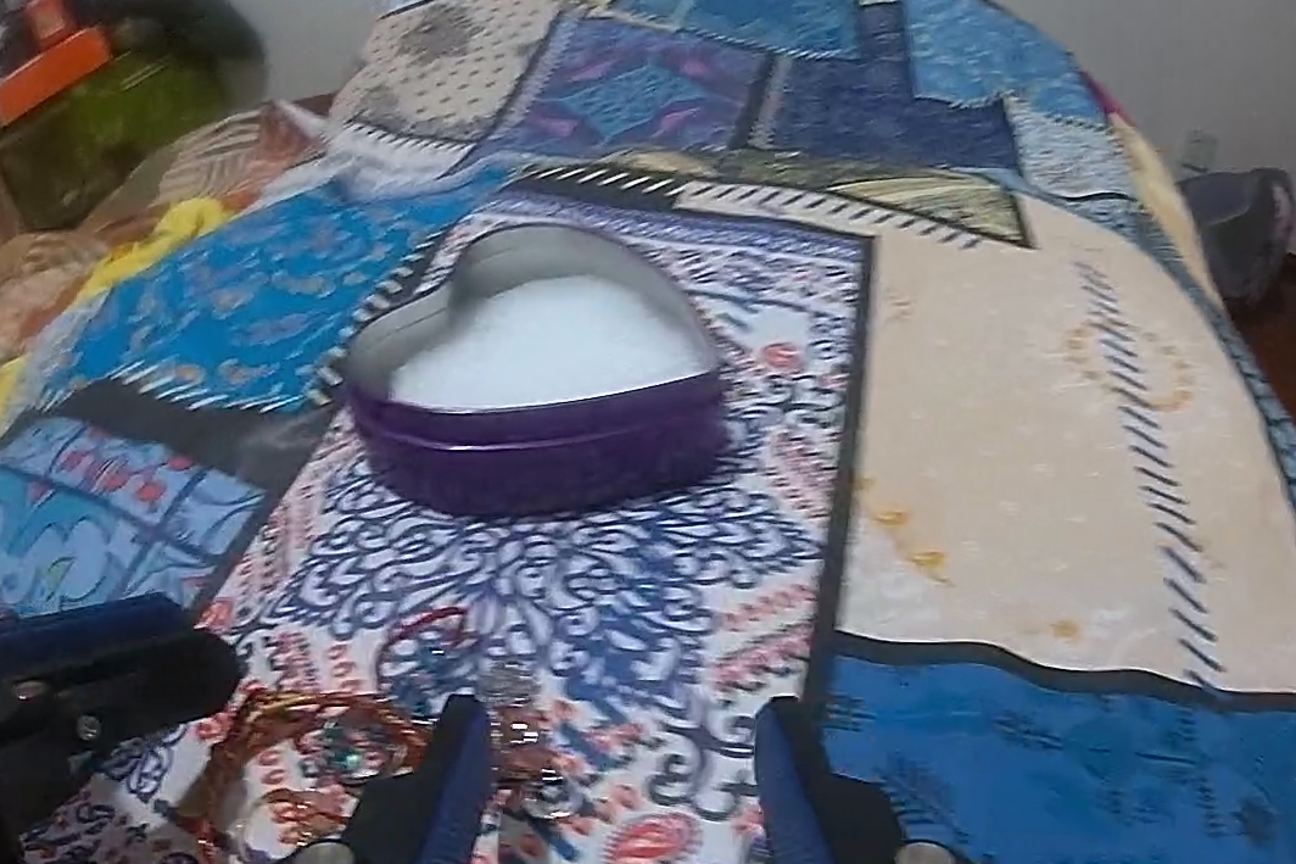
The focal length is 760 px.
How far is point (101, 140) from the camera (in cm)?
115.3
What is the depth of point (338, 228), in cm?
34.4
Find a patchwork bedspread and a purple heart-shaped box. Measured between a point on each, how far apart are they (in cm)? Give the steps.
Patchwork bedspread: pixel (1012, 511), depth ≈ 18.7 cm
Purple heart-shaped box: pixel (647, 439), depth ≈ 18.6 cm
Offset across the image ≈ 10.3 cm
Depth offset = 18.7 - 18.6 = 0.1 cm
Total distance = sqrt(offset across the image^2 + depth offset^2) = sqrt(10.3^2 + 0.1^2) = 10.3 cm
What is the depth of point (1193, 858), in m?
0.105
